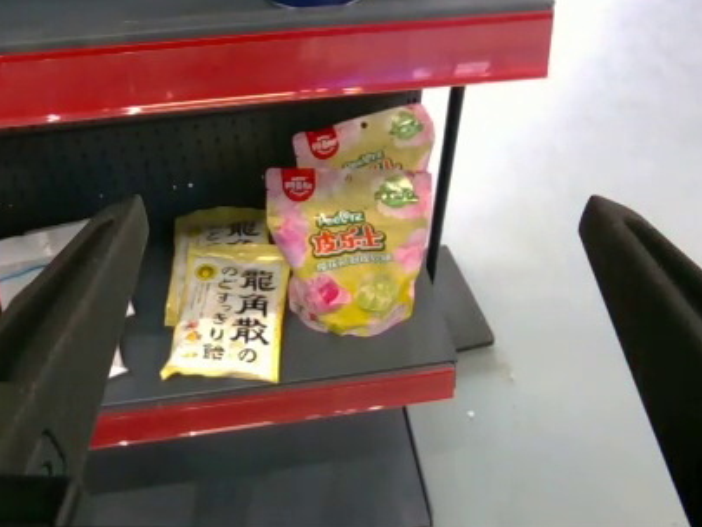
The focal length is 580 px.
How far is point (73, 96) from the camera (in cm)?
33.0
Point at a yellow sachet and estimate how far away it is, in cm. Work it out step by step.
Location: (236, 276)
Endpoints: (184, 308), (282, 319)
Apparent span = sqrt((282 - 184)**2 + (319 - 308)**2) = 99 px
Real span ~ 11.8 cm
Distance = focal length * real span / apparent span = 580 * 11.8 / 99 = 69.1 cm
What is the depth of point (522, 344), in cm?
127.8
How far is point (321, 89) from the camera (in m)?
0.35
